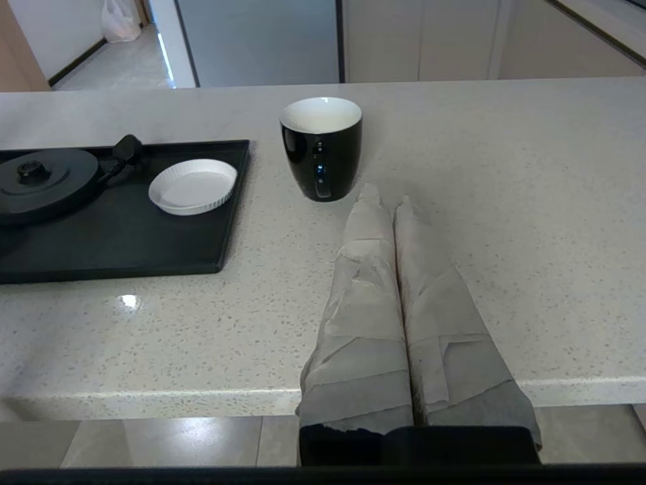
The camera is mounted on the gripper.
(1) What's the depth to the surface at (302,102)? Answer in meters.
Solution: 0.50 m
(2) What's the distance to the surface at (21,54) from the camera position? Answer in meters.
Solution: 2.49 m
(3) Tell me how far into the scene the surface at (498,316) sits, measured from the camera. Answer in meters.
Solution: 0.37 m
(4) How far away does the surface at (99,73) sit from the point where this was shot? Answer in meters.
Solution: 3.14 m
